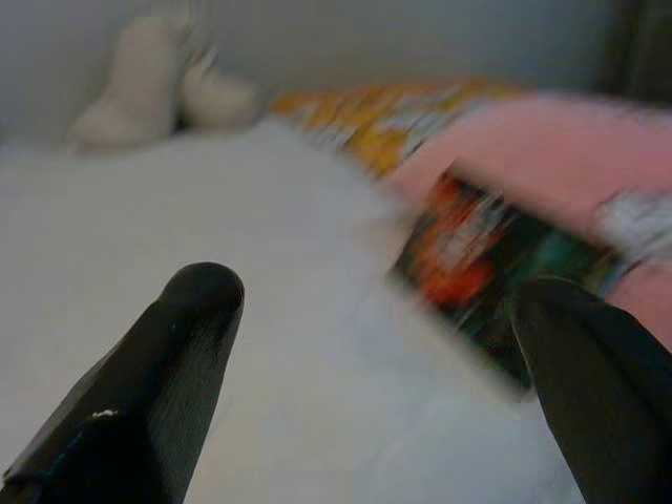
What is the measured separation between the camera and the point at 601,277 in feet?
1.027

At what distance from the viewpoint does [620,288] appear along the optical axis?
31.1 cm

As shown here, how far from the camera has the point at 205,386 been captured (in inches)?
3.21

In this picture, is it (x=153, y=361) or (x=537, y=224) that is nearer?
(x=153, y=361)

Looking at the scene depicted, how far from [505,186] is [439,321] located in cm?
14.6

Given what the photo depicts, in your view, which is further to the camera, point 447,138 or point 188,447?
point 447,138

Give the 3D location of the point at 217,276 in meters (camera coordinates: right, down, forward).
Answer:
(-0.028, 0.006, 0.095)

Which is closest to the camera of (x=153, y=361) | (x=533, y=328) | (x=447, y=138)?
(x=153, y=361)

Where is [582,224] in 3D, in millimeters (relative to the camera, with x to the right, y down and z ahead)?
(195, -22, 342)

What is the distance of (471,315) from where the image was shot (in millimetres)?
395

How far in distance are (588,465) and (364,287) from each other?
0.411 m

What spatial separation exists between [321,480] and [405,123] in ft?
2.983

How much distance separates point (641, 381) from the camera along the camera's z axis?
6.3 cm

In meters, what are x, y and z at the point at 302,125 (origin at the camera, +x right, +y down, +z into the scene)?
(-0.102, -0.336, 1.132)

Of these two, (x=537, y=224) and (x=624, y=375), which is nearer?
(x=624, y=375)

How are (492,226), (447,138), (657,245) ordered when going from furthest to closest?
(447,138) → (492,226) → (657,245)

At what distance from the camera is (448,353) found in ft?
1.289

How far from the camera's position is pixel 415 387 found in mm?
362

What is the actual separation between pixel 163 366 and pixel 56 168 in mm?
1061

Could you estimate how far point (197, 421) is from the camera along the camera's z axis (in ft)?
0.257

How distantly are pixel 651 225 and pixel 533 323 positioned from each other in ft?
1.005

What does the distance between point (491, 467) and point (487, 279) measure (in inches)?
6.16

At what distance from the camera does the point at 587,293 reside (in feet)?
0.288
